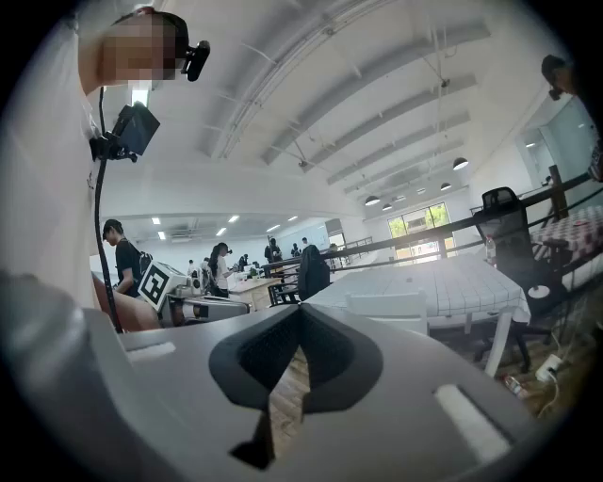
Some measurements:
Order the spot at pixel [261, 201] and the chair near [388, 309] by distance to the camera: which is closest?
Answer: Should be the chair near [388, 309].
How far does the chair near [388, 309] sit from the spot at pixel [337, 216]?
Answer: Just about 4.99 m.
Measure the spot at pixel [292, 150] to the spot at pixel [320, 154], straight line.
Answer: ~0.95 m
